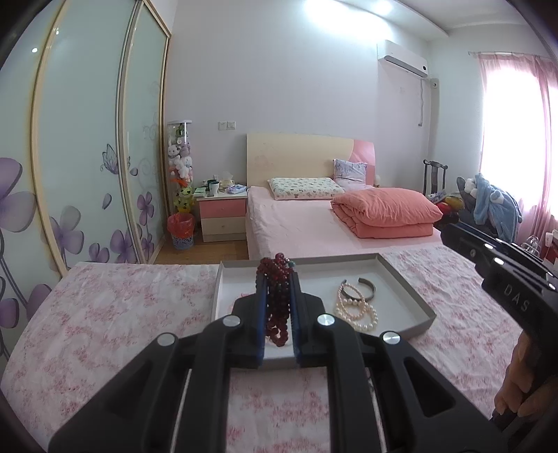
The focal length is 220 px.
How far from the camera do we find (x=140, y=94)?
3.874 feet

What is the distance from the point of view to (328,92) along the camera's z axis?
1962 millimetres

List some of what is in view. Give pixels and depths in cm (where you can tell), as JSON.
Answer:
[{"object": "shallow grey tray", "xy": [408, 289], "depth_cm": 31.9}, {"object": "dark open cuff bangle", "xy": [362, 285]}, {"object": "dark red bead bracelet", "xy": [277, 299]}]

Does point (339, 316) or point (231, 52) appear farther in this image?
point (231, 52)

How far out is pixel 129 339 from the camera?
0.727 feet

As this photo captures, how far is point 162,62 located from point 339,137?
207.2 cm

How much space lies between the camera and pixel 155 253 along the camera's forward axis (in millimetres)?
1674

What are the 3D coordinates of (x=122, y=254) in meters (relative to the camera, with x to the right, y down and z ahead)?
(-1.040, 0.180, 1.148)

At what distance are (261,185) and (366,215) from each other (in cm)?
126.5

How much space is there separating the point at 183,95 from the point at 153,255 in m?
1.58

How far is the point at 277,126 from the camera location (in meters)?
2.03

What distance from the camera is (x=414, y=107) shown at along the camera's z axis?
7.122 ft

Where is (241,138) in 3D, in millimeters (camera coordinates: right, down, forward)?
(-376, -898, 2016)

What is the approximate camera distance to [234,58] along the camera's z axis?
164.7 cm

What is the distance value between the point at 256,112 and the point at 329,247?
1.58m

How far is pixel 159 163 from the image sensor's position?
182.6 cm

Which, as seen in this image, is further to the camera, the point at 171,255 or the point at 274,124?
the point at 274,124

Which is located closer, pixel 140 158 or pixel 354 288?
pixel 354 288
